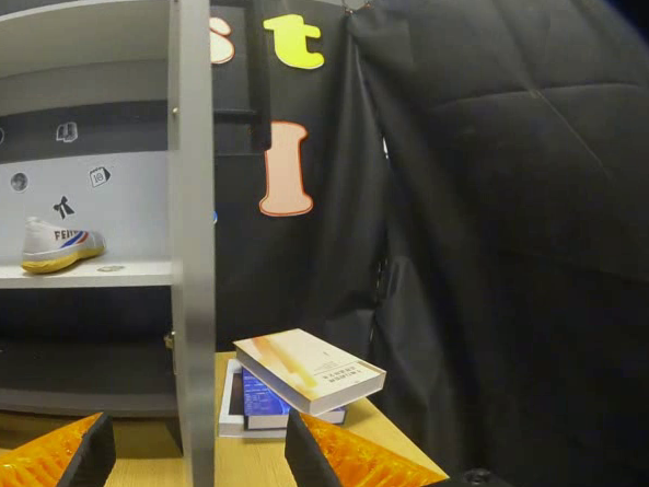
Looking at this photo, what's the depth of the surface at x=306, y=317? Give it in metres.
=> 1.106m.
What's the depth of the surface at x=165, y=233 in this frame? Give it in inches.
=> Its depth is about 24.0in.
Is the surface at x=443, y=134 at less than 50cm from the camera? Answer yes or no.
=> no
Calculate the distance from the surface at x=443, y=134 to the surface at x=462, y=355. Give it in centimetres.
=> Estimated: 60.0cm.
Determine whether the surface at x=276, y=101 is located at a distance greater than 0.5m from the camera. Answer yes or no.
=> yes
